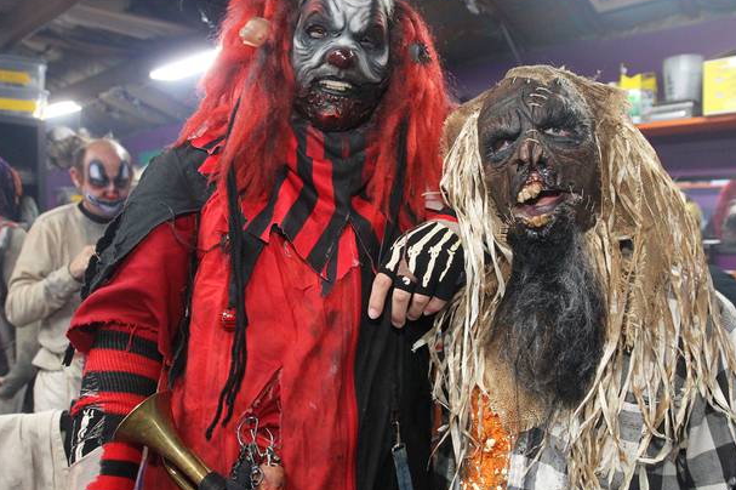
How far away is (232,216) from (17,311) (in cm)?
174

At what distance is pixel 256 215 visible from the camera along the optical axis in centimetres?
113

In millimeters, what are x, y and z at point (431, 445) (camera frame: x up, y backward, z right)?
(-425, -1245, 135)

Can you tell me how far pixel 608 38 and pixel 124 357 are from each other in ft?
11.7

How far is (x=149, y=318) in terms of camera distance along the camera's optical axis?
3.53 feet

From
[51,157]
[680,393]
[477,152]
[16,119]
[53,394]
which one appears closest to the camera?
[680,393]

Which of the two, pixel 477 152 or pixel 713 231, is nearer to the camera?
pixel 477 152

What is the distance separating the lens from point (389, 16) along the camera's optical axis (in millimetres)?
1307

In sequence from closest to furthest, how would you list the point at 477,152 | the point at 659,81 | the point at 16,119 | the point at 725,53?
the point at 477,152
the point at 725,53
the point at 659,81
the point at 16,119

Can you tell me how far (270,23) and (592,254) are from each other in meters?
0.81

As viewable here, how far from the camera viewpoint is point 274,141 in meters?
1.18

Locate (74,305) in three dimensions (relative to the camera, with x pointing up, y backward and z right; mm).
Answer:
(-248, -2507, -1206)

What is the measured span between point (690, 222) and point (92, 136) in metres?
8.36

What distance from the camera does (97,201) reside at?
8.48 feet

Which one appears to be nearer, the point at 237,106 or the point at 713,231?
the point at 237,106

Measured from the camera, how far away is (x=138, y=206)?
3.62ft

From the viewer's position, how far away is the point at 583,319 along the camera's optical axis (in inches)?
42.2

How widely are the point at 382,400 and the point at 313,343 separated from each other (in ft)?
0.61

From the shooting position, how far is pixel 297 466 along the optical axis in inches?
41.5

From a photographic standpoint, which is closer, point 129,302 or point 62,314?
point 129,302

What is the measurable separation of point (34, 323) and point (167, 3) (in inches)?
95.5

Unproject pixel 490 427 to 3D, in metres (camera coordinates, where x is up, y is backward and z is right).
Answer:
(-0.35, -1.13, 0.24)

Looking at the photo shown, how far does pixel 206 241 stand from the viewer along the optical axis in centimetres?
112
